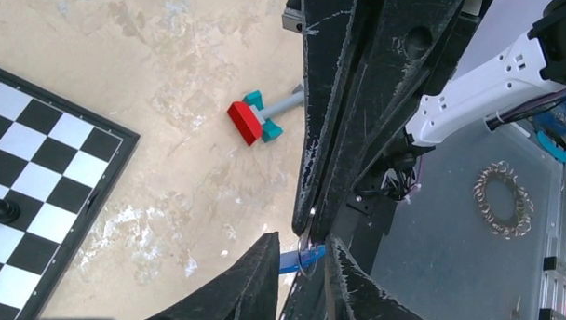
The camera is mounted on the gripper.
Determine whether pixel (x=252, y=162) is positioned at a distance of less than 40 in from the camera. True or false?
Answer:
true
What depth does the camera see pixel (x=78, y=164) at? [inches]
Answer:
19.6 in
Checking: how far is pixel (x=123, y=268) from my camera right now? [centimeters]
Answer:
49.7 cm
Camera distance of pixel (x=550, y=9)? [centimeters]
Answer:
38.8 cm
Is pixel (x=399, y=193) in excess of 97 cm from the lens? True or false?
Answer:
false
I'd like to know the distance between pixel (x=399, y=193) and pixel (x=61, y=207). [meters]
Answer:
0.497 m
